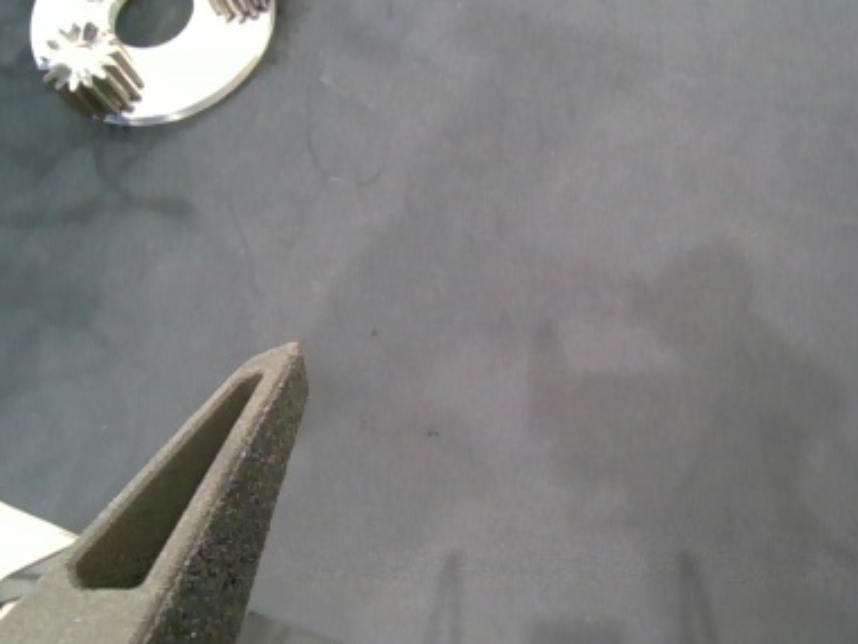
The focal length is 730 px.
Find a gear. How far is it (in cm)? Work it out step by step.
Pixel: (93, 79)
Edge pixels: (64, 100), (121, 42)
Size in pixels = √((121 − 64)² + (100 − 42)²) = 81 px
Real size ≈ 4.2 cm
Distance from the camera = focal length × real size / size in pixels = 730 × 4.2 / 81 = 37.9 cm
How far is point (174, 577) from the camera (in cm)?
7.8
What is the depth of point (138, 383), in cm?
36.0
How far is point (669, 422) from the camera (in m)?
0.342
